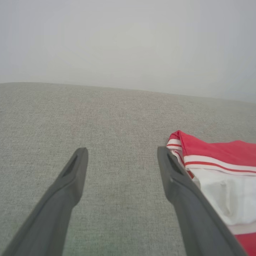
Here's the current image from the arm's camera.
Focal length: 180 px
(1) Let me know the depth of the garment @ column 254, row 185. A rough figure will do.
Solution: 184 mm
(2) Pixel column 172, row 109 is how far from the camera? A rough figure will do.
Solution: 347 mm
(3) If you measured from the camera, would pixel column 91, row 147 or pixel column 226, row 123 be closer?
Solution: Pixel column 91, row 147
(4) Find the distance between pixel column 27, row 152 and the camera. A rough figure will do.
Solution: 229 mm
(5) Who's farther from the camera here, pixel column 181, row 151 or pixel column 76, row 34?
Solution: Pixel column 76, row 34
